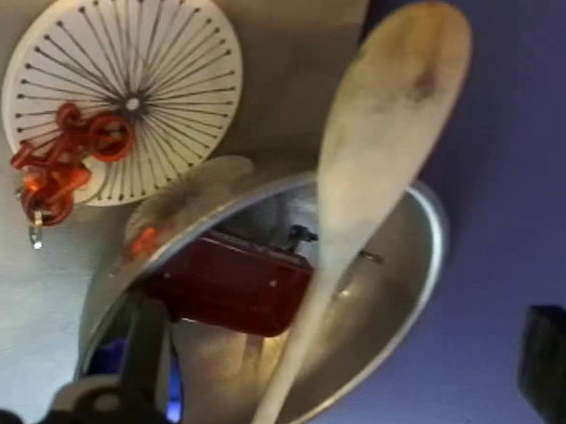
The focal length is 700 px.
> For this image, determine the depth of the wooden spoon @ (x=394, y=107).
About 10.6 inches
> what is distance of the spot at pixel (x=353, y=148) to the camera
About 10.7 inches
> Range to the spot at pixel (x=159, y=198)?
About 12.5 inches
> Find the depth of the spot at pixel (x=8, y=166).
About 11.6 inches
